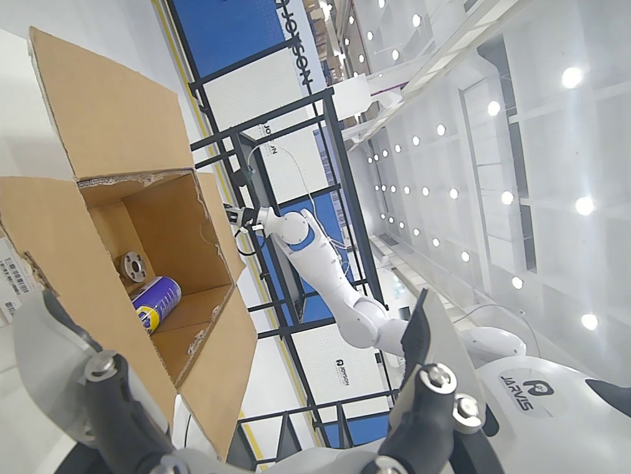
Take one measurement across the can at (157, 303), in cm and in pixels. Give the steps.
True size: about 5.6 cm
Edges: (144, 290), (169, 314)
Size in the image = sqrt((169 - 144)^2 + (314 - 290)^2) = 35 px
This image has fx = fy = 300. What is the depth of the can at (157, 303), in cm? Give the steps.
Distance = focal length * true size / size in the image = 300 * 5.6 / 35 = 48.0 cm
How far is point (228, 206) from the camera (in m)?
0.765
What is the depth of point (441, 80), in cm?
453.2
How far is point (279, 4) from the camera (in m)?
2.654
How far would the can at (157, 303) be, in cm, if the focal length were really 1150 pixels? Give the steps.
Distance = focal length * true size / size in the image = 1150 * 5.6 / 35 = 184.0 cm
